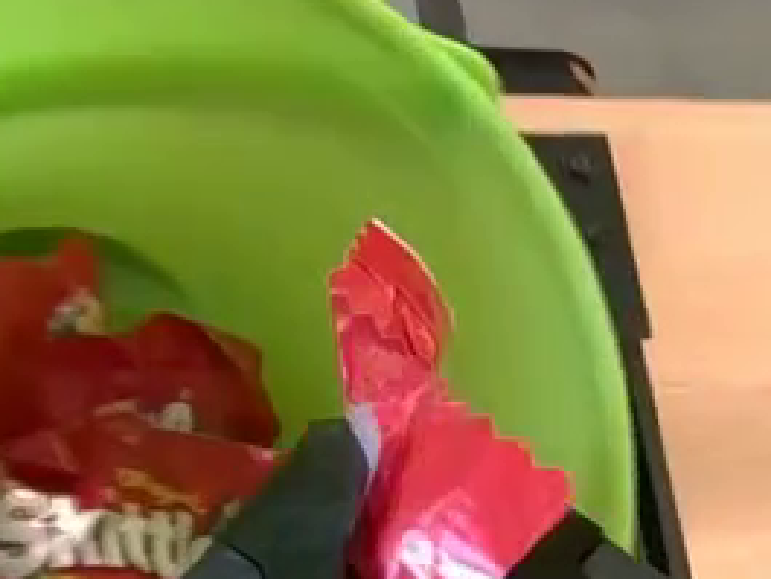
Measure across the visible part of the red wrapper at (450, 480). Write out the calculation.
Physical span ≈ 1.8 cm
Endpoints: (367, 486), (564, 472)
Span in the image = √((564 − 367)² + (486 − 472)²) = 197 px
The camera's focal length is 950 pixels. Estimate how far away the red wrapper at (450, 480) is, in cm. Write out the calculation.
Distance from the camera = focal length × physical span / span in the image = 950 × 1.8 / 197 = 8.7 cm
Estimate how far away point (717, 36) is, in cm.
155.7
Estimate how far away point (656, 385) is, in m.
0.28
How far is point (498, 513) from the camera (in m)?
0.08
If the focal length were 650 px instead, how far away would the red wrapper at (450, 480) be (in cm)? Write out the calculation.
Distance from the camera = focal length × physical span / span in the image = 650 × 1.8 / 197 = 5.9 cm
